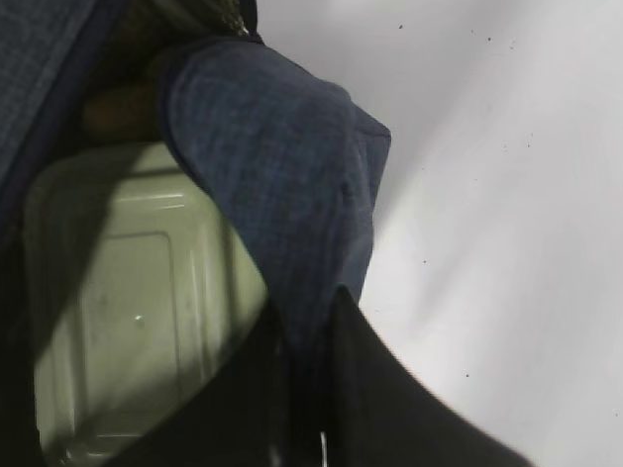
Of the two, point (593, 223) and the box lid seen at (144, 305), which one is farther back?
point (593, 223)

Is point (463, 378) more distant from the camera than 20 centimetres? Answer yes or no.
Yes.

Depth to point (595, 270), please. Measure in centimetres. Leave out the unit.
29.3

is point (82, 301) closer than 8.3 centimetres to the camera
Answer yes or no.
No.

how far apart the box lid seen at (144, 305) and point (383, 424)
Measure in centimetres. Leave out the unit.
13.6

